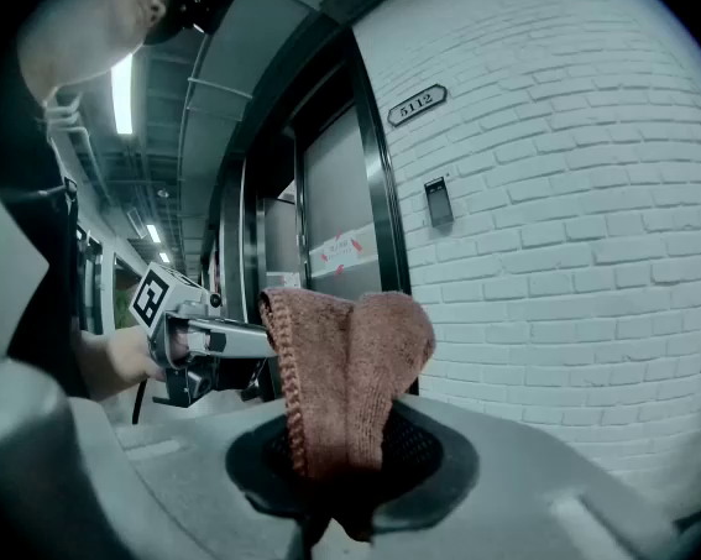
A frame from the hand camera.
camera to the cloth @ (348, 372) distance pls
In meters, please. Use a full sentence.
Seen from the camera, the cloth @ (348, 372) lies at a depth of 0.07 m.

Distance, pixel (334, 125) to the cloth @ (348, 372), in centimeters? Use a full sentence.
The segment joining pixel (334, 125) and the cloth @ (348, 372) has a length of 171 cm.

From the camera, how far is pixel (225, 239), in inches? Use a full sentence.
The z-distance from the camera to pixel (225, 239) is 88 in.

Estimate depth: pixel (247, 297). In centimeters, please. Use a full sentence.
In camera coordinates, pixel (247, 297) has a depth of 207 cm.

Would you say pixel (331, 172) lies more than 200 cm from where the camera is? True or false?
false

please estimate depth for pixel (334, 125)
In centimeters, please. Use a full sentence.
From the viewpoint of this photo, pixel (334, 125) is 124 cm away.

